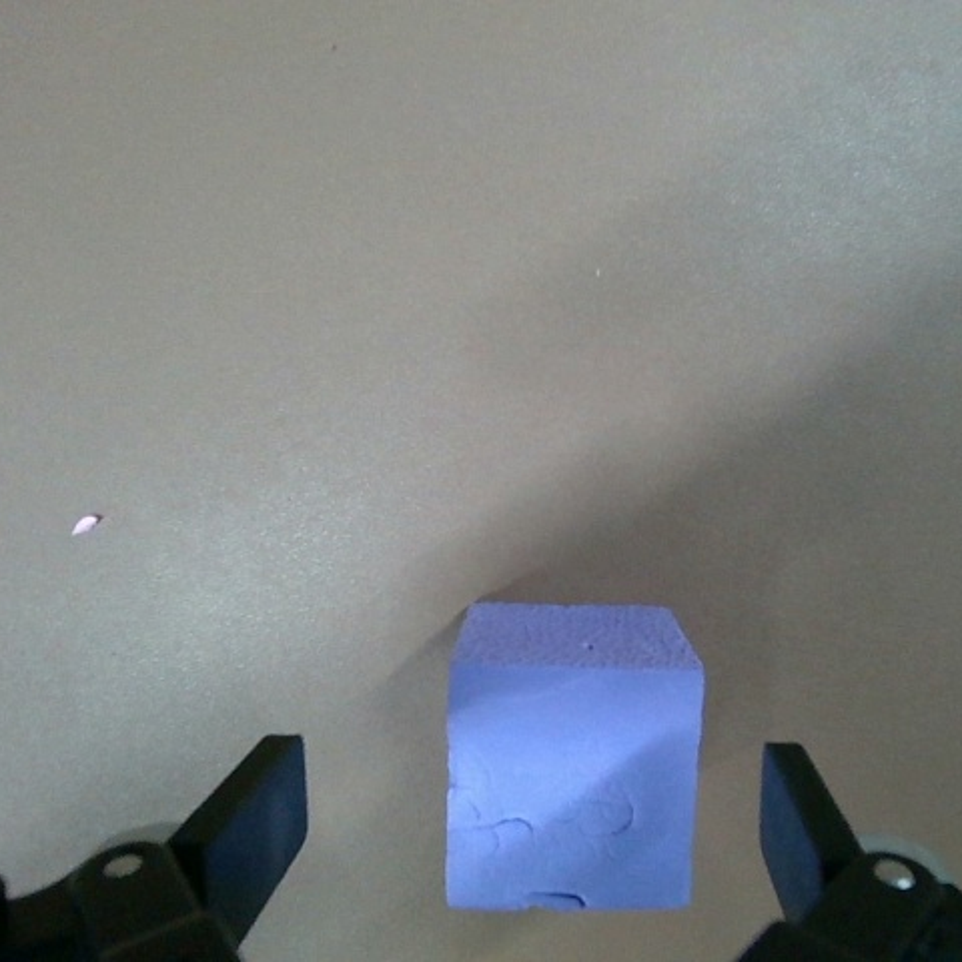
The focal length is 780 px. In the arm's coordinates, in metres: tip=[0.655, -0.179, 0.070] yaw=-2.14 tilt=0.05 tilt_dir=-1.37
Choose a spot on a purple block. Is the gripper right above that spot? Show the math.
Purple block: at (580, 762)
Where the gripper would land: (536, 753)
Error right in the picture ≈ 0.010 m
Error up in the picture ≈ -0.003 m
Picture right, in the arm's axes = (cos(yaw), sin(yaw)) = (cos(-2.14), sin(-2.14)) = (-0.539, -0.842)
Picture up, in the arm's axes = (-sin(yaw), cos(yaw)) = (0.842, -0.539)
Move = error right × picture right + error up × picture up = 0.010 × (-0.539, -0.842) + (-0.003) × (0.842, -0.539) = (-0.008, -0.007) m
New position = tip + move = (0.655, -0.179) + (-0.008, -0.007) = (0.647, -0.186) m
Distance to move = √((-0.008)² + (-0.007)²) = 0.011 m
Lined up (within 0.02 m)? 0.011 < 0.02, so yes
